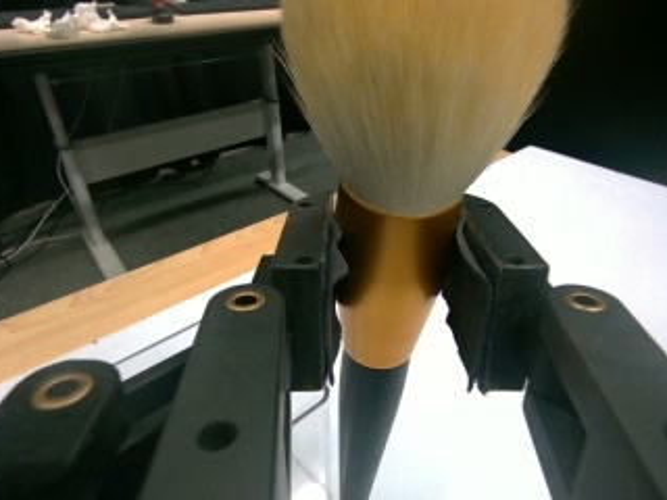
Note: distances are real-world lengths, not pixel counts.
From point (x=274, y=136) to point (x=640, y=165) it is 58 inches.
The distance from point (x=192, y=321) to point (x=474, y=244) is 12 inches.
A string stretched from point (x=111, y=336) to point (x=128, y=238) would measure 60 inches.
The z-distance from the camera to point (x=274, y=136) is 76 inches.
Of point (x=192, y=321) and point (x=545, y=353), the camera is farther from point (x=192, y=321).
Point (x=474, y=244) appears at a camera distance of 4 inches.
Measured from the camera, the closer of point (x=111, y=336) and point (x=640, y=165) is point (x=111, y=336).
